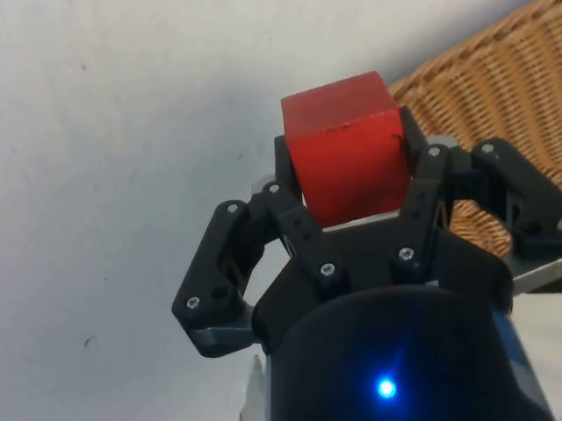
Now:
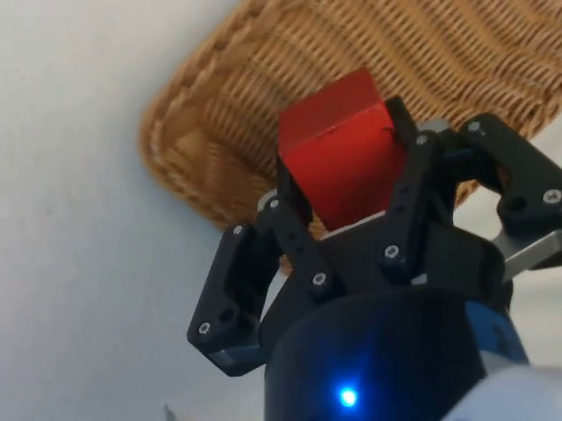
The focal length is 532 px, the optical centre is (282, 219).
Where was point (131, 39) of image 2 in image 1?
[366, 34]
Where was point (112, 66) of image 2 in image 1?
[343, 52]
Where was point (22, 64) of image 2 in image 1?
[276, 31]
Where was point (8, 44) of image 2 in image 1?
[273, 12]
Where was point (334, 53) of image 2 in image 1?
[517, 87]
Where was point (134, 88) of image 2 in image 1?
[351, 74]
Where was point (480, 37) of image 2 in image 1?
out of view
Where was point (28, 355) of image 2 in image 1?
[166, 282]
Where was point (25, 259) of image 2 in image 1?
[203, 196]
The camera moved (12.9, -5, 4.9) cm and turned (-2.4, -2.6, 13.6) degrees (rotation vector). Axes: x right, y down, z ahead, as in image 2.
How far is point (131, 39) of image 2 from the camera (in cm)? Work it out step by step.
In image 1: (366, 34)
Lens distortion: small
Without the rotation = (366, 34) rotated by (2.4, 2.6, -13.6) degrees = (343, -10)
Shift in x = 343 − 131 = 212 px
Pixels from centre = 343 − 282 = 61 px
Depth = (focal length × move right − pixels from centre × move ahead) ÷ shift = (532 × 12.9 − 61 × 4.9) ÷ 212 = (6862.8 − 298.9) ÷ 212 = 6563.9 ÷ 212 = 31.0 cm
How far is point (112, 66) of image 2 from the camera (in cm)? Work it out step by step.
In image 1: (343, 52)
Lens distortion: small
Without the rotation = (343, 52) rotated by (2.4, 2.6, -13.6) degrees = (324, 14)
Shift in x = 324 − 112 = 212 px
Pixels from centre = 324 − 282 = 42 px
Depth = (focal length × move right − pixels from centre × move ahead) ÷ shift = (532 × 12.9 − 42 × 4.9) ÷ 212 = (6862.8 − 205.8) ÷ 212 = 6657 ÷ 212 = 31.4 cm
